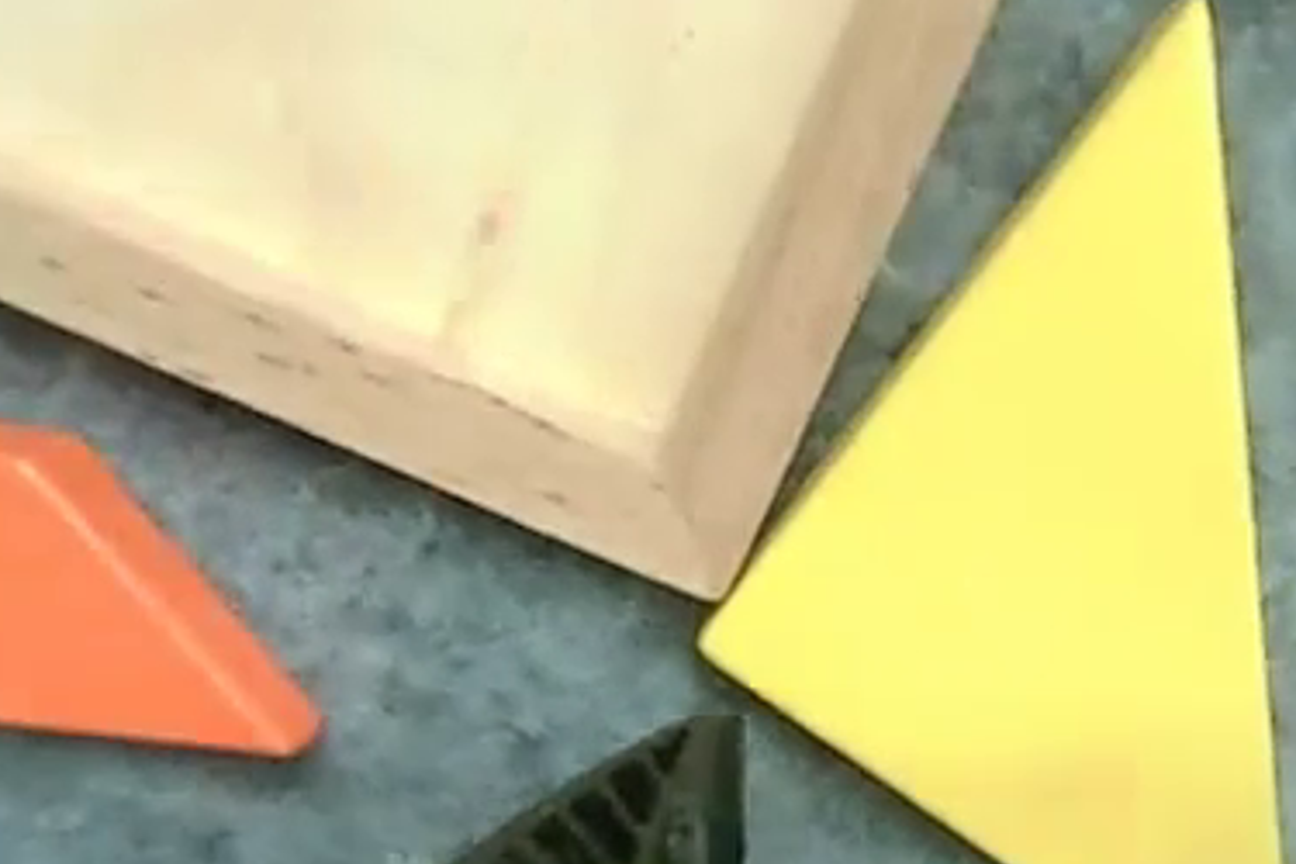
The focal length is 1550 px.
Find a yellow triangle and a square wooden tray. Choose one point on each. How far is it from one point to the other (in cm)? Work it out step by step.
Yellow triangle: pixel (1000, 603), depth: about 13.3 cm
Square wooden tray: pixel (433, 43), depth: about 12.8 cm
Offset in the image plane: about 6.6 cm
Depth offset = 13.3 - 12.8 = 0.5 cm
Straight-line distance = sqrt(offset in the image plane^2 + depth offset^2) = sqrt(6.6^2 + 0.5^2) = 6.6 cm
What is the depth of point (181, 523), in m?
0.14
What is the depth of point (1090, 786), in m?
0.14
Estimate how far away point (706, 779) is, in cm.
11.4
